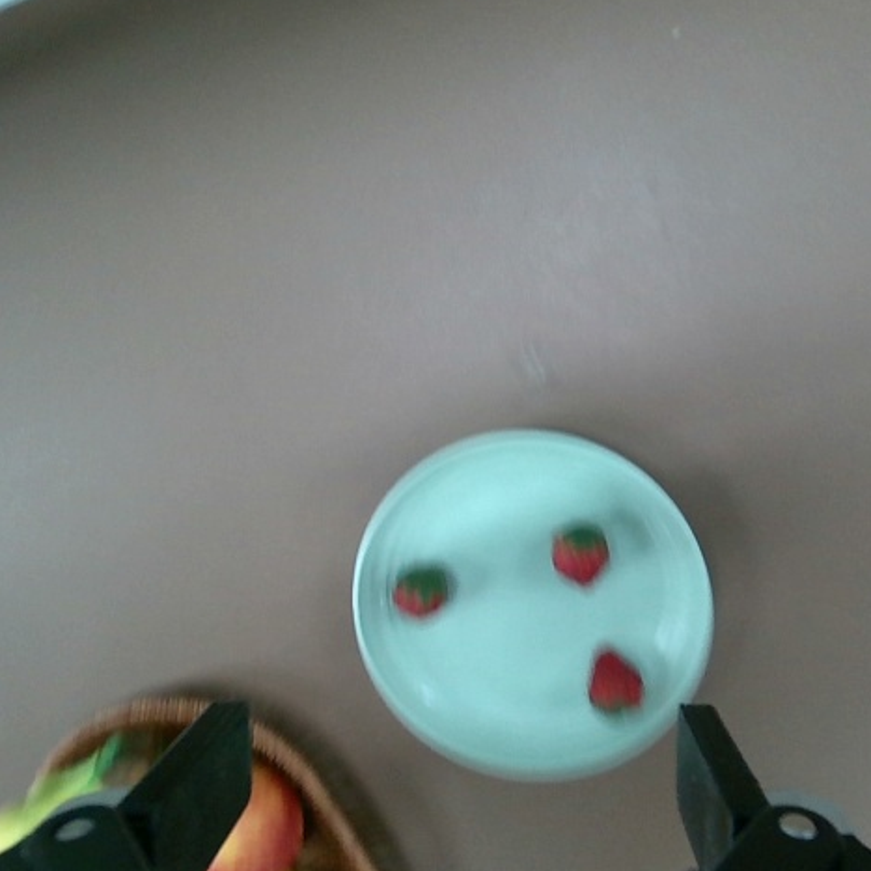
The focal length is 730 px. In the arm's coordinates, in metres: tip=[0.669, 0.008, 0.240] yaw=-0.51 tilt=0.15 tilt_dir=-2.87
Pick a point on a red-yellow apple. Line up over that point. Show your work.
Red-yellow apple: pixel (254, 832)
Spot straight below the gripper: (539, 474)
Offset right in the picture ≈ -0.154 m
Offset up in the picture ≈ -0.188 m
Picture right, in the arm's axes = (cos(yaw), sin(yaw)) = (cos(-0.51), sin(-0.51)) = (0.873, -0.488)
Picture up, in the arm's axes = (-sin(yaw), cos(yaw)) = (0.488, 0.873)
Move = offset right × picture right + offset up × picture up = -0.154 × (0.873, -0.488) + (-0.188) × (0.488, 0.873) = (-0.226, -0.089) m
Target = tip + move = (0.669, 0.008) + (-0.226, -0.089) = (0.443, -0.081) m
Distance to move = √((-0.226)² + (-0.089)²) = 0.243 m
Already lined up (within 0.02 m)? 0.243 ≥ 0.02, so no
